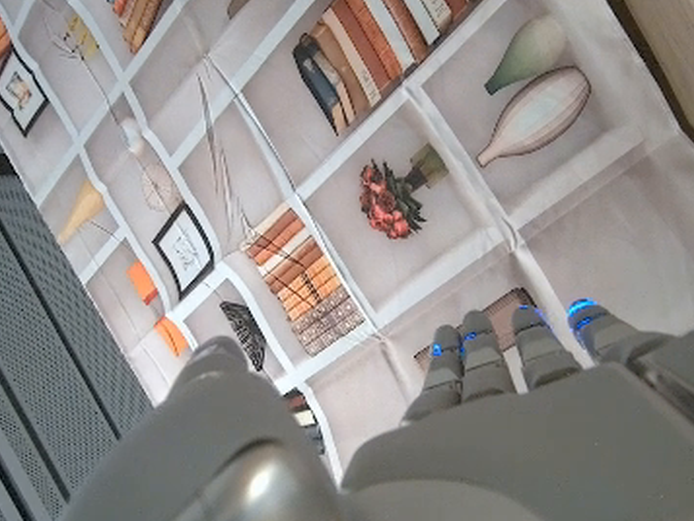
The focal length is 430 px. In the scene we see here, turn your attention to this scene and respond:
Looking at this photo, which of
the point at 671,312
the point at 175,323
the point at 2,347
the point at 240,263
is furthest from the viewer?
the point at 2,347

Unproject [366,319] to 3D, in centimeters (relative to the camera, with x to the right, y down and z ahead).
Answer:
(2.8, 7.5, 57.8)

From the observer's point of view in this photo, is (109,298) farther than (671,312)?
Yes

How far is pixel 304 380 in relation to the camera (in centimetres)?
62.7

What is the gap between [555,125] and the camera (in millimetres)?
450

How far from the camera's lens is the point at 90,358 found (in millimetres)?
1374

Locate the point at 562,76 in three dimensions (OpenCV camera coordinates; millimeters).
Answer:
(222, -171, 440)

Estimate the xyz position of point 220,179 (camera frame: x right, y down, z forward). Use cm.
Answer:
(-18.0, -10.5, 63.9)

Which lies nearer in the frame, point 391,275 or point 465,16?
point 465,16

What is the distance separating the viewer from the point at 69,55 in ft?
2.420

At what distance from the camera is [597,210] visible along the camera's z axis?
449 mm

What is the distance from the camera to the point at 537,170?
467 mm

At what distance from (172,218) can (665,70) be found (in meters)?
0.648

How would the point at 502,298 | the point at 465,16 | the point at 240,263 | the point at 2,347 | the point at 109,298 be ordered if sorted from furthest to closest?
the point at 2,347 → the point at 109,298 → the point at 240,263 → the point at 502,298 → the point at 465,16

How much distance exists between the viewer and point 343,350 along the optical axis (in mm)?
599

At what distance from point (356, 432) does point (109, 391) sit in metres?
1.060

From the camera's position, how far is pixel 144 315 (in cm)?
74.1

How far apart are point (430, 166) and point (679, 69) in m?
0.242

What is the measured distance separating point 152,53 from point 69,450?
41.15 inches

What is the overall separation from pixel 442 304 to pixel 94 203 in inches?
23.68

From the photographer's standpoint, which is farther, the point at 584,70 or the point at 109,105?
the point at 109,105

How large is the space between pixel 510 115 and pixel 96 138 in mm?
642

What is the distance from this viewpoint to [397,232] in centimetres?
53.9
